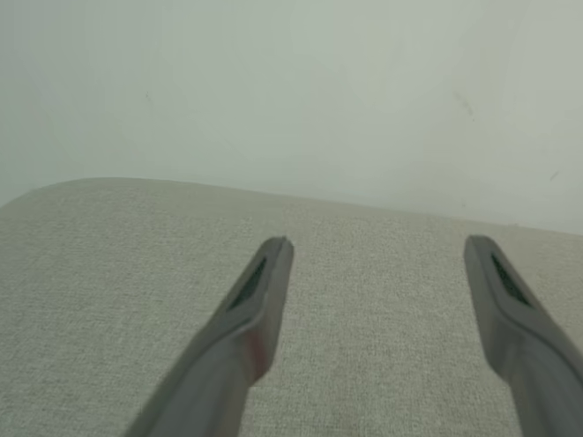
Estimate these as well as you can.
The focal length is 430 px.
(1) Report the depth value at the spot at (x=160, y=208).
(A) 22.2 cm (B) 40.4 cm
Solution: (B) 40.4 cm
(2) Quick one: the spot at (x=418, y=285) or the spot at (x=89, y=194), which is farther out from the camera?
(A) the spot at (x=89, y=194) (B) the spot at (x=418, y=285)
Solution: (A) the spot at (x=89, y=194)
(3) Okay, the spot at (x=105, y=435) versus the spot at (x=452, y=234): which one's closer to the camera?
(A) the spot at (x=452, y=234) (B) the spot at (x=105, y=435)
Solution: (B) the spot at (x=105, y=435)
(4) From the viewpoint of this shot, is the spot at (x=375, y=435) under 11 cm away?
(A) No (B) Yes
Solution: (A) No
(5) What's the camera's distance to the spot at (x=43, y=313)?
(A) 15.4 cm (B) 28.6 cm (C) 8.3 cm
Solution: (B) 28.6 cm
